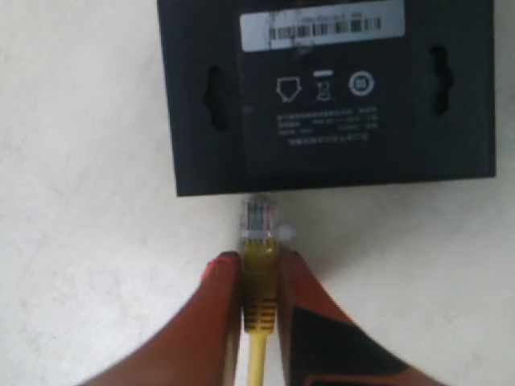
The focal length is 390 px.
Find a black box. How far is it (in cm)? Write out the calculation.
Location: (294, 94)
Opposite edges: (167, 97), (493, 94)
Size in the image = sqrt((493 - 167)**2 + (97 - 94)**2) = 326 px
True size ~ 8.1 cm
Depth = focal length * true size / size in the image = 390 * 8.1 / 326 = 9.7 cm
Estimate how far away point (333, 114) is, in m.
0.099
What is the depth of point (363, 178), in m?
0.101
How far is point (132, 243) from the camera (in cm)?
13.2
